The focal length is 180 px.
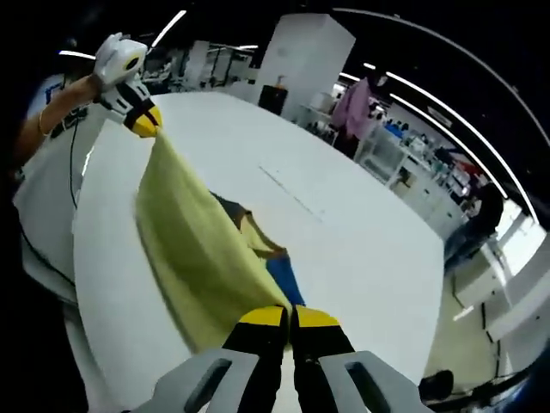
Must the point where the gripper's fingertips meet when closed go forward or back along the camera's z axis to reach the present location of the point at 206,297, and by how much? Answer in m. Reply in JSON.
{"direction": "forward", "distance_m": 0.039}

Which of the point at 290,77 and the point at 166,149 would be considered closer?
the point at 166,149

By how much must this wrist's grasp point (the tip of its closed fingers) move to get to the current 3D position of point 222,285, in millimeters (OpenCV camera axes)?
(-67, 0, 20)

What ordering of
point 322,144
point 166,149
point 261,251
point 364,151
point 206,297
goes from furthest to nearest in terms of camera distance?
point 364,151 → point 322,144 → point 261,251 → point 166,149 → point 206,297

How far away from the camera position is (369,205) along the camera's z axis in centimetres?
61.7

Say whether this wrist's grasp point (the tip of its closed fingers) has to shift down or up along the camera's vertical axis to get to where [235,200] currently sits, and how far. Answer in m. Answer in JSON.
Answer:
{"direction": "up", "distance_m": 0.106}

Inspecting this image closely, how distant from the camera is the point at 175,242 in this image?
0.641 feet

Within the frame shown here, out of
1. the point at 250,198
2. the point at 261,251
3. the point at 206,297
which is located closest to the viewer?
the point at 206,297

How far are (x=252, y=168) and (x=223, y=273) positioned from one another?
443 millimetres

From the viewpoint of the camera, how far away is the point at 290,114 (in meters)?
2.611

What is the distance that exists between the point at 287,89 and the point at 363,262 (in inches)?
111.20

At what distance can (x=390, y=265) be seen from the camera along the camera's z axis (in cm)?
42.5

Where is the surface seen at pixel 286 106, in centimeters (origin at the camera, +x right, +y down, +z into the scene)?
(1.4, -182.2, 245.9)

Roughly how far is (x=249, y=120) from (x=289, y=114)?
2.076 metres

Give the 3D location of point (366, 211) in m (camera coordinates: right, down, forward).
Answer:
(0.273, -0.036, 0.575)

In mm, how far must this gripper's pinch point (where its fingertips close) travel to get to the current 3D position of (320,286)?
212

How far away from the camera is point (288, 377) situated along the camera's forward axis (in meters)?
0.190

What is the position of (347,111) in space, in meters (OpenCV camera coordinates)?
(0.591, -1.056, 1.441)

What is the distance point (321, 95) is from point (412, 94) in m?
4.426

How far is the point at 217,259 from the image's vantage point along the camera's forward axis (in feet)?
0.485

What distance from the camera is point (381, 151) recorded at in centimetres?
187.9

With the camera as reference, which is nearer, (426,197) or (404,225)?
(404,225)

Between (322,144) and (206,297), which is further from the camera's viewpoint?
(322,144)

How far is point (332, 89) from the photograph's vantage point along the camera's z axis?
266.6 cm

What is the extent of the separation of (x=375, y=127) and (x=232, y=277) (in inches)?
95.91

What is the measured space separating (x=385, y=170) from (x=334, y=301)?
208.4 cm

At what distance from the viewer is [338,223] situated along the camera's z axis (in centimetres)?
47.5
